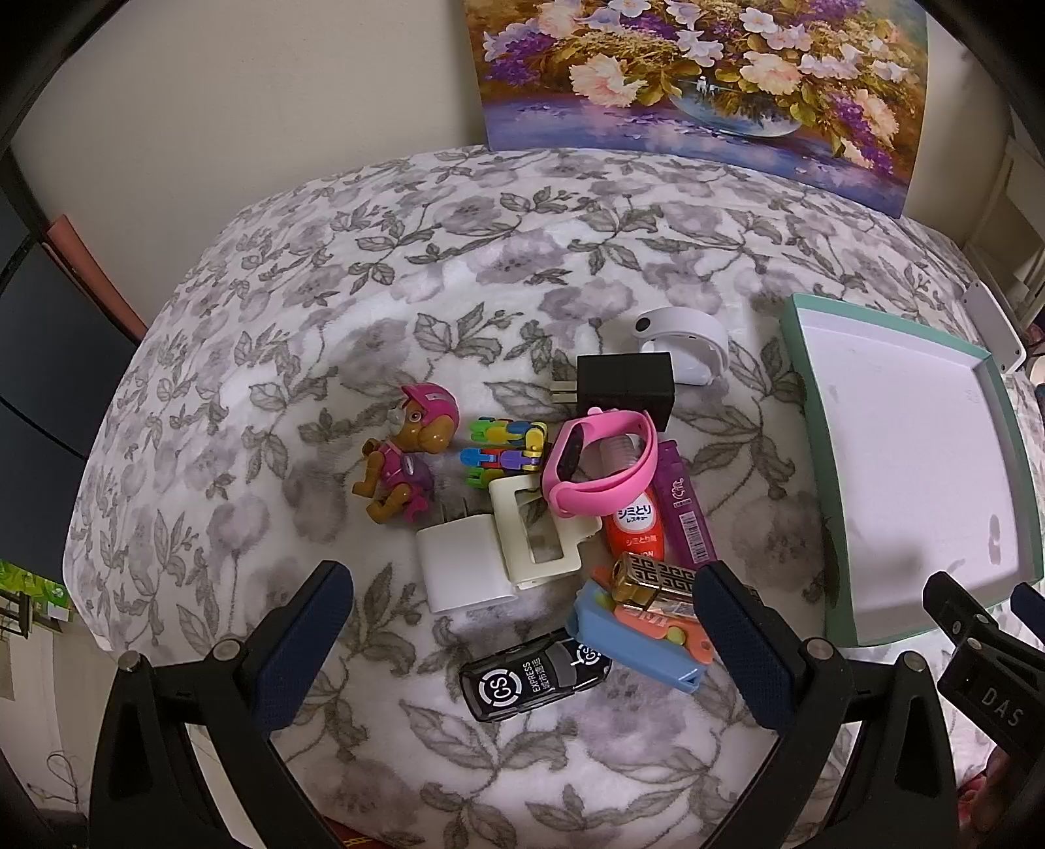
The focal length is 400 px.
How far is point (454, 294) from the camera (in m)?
0.29
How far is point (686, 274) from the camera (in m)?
0.27
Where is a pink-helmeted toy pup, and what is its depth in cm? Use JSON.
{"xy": [409, 454], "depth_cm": 21.0}
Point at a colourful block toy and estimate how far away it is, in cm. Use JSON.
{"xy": [503, 451], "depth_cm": 19.5}
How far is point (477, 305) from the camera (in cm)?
28.6
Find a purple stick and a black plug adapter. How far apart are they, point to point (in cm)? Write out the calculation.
Purple stick: pixel (686, 516), depth ~ 19.1 cm
Black plug adapter: pixel (624, 386), depth ~ 19.5 cm
Difference in the image plane ~ 7.4 cm
Depth difference = 19.5 - 19.1 = 0.4 cm
Distance = sqrt(difference in the image plane**2 + depth difference**2) = sqrt(7.4**2 + 0.4**2) = 7.4 cm
